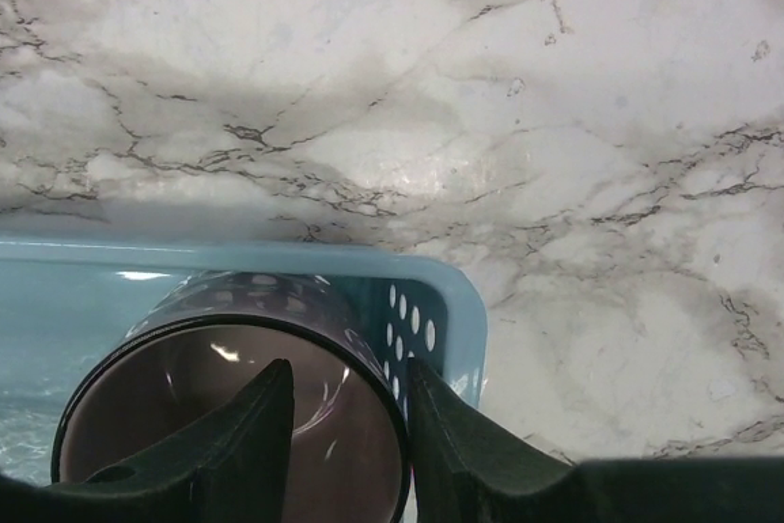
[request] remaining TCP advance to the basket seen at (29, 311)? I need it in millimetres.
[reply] Around 47 mm forward.
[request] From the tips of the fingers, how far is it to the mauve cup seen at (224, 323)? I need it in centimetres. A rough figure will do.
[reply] It's 4 cm.
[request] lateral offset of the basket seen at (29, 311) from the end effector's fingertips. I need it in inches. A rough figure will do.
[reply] 5 in to the left or so.
